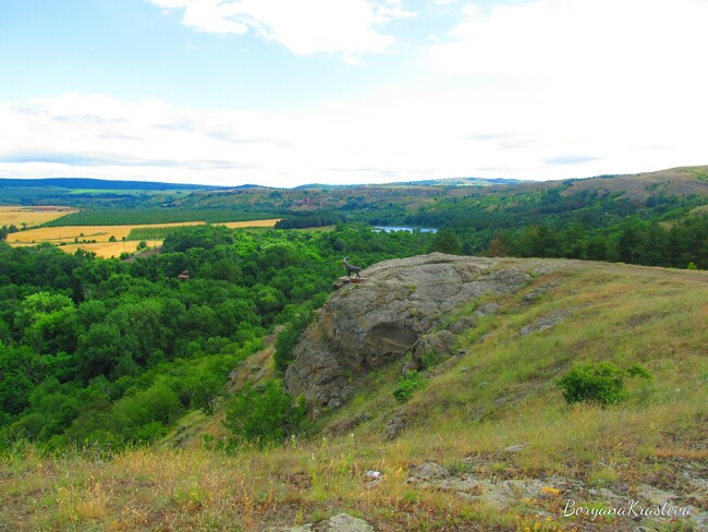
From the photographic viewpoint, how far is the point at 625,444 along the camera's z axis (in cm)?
773

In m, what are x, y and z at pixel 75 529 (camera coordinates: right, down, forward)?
(-3.84, 3.63, 5.88)

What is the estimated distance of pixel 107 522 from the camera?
5980 millimetres

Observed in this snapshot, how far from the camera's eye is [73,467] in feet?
27.7

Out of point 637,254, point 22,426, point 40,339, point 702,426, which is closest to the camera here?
point 702,426

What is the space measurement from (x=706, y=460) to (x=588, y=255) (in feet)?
125

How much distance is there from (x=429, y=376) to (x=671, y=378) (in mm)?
8405

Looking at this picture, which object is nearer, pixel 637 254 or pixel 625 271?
pixel 625 271

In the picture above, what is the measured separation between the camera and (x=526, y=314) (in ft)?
66.9

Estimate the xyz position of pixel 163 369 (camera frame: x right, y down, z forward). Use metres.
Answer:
(-20.61, 11.16, 46.25)

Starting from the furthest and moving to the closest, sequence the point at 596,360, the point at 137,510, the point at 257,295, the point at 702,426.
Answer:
1. the point at 257,295
2. the point at 596,360
3. the point at 702,426
4. the point at 137,510

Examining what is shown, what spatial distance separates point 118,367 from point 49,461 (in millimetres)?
45403

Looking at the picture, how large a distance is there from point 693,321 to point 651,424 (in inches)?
311

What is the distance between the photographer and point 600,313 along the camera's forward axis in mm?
17656

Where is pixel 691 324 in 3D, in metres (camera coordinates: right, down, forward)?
(10.91, 1.89, 13.80)

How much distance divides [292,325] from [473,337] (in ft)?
43.9

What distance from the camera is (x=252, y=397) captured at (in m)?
17.9

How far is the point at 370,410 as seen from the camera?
1756cm

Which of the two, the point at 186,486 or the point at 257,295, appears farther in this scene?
the point at 257,295

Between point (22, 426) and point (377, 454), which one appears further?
point (22, 426)

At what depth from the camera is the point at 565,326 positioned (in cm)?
1755

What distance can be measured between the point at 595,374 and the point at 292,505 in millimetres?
8753

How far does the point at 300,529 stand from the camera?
5.81 metres
